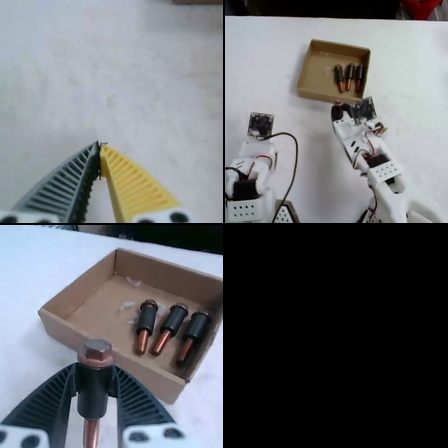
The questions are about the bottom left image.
20 centimeters: is the sleeved bolt at column 94, row 378 farther than that from the camera? Reply YES or NO.

NO.

At what distance from the camera does the spot at pixel column 52, row 407 appear in centimetres? No need to be exact. Reply in plain English.

That's 9 centimeters.

Say the depth of the spot at pixel column 146, row 333. Report lengths in centimetres. No need to be exact. Reply in plain English.

That's 23 centimeters.

Now find how far the sleeved bolt at column 94, row 378 is from the spot at pixel column 133, row 279. Report lengths in centimetres. No need to be exact. Reply in plain English.

My estimate is 22 centimeters.

What's the z-distance of the spot at pixel column 220, row 321 from the camera in centimetres? No need to be exact. Reply in plain English.

It's roughly 20 centimeters from the lens.

